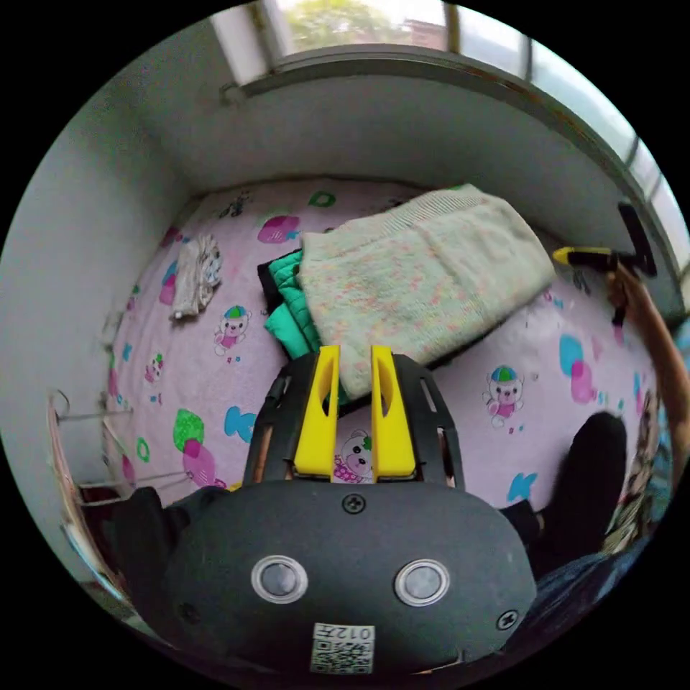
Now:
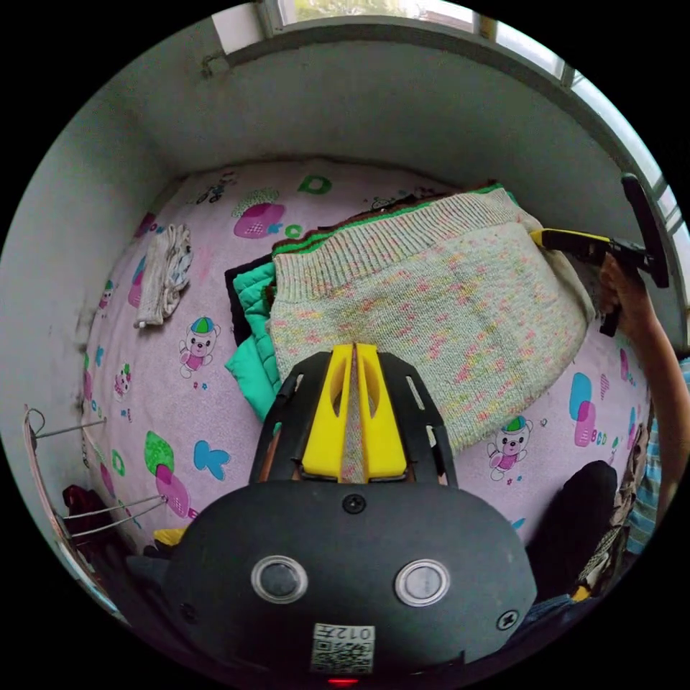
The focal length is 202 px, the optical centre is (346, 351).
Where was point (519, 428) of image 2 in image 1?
[510, 379]
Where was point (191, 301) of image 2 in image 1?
[223, 295]
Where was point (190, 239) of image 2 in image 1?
[218, 246]
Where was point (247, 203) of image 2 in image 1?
[266, 216]
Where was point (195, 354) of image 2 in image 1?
[229, 335]
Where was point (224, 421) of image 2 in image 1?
[255, 386]
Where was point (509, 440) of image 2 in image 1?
[503, 390]
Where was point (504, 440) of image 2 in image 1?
[498, 389]
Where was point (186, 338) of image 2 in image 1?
[220, 324]
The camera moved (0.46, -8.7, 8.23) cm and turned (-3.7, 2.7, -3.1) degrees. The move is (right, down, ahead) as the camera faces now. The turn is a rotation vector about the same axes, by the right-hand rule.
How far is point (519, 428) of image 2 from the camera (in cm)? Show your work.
Match in image 1: (510, 379)
Lens distortion: too large to triangulate
Depth by eye ≈ 28.9 cm
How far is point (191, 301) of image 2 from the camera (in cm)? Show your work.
Match in image 1: (223, 295)
Lens distortion: too large to triangulate
Depth by eye ≈ 35.9 cm
